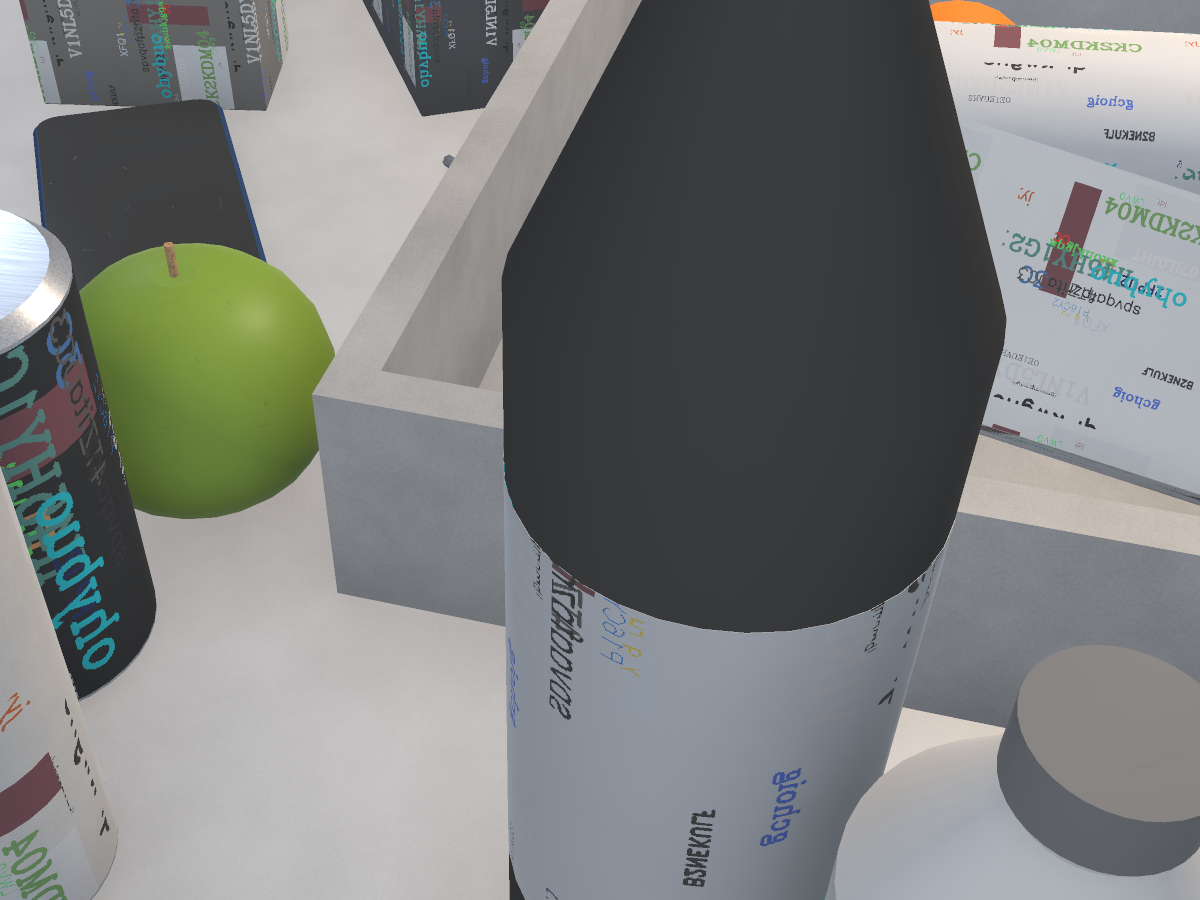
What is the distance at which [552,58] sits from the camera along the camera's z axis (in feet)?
1.67

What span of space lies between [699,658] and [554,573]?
26 millimetres

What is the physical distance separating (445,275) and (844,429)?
24.7cm

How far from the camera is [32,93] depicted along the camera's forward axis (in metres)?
0.63

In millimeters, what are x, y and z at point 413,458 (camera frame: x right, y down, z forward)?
(-49, 2, 374)

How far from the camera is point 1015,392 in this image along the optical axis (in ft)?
1.25

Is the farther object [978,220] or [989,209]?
[989,209]

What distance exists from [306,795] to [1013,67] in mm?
311

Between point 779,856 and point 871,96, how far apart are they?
0.464 ft

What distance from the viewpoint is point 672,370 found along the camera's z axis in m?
0.19

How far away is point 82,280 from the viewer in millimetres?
512

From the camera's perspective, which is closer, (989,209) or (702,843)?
(702,843)

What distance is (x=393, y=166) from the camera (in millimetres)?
593

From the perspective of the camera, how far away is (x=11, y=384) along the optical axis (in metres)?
0.31

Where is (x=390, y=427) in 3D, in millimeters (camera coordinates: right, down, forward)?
(-54, -6, 368)

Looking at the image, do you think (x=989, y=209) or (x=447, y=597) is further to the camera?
(x=447, y=597)

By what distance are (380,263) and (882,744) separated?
337mm

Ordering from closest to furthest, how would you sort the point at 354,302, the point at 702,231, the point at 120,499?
the point at 702,231, the point at 120,499, the point at 354,302

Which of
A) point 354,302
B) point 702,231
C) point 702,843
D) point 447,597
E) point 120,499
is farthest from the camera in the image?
point 354,302

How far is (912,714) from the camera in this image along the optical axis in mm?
391

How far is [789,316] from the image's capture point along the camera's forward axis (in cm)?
18.4

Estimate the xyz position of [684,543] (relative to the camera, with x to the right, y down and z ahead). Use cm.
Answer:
(1.2, 1.3, 20.3)

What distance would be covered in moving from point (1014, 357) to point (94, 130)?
39.4cm
